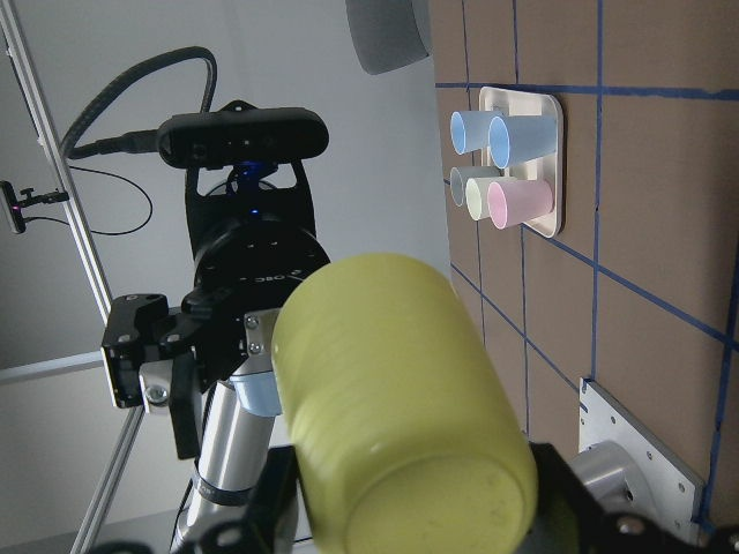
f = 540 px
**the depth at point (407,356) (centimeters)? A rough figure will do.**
13 cm

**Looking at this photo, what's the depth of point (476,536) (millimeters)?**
127 mm

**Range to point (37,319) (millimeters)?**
2290 mm

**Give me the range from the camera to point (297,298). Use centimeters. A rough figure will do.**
17 cm

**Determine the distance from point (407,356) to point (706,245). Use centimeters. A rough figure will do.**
53 cm

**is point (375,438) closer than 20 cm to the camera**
yes

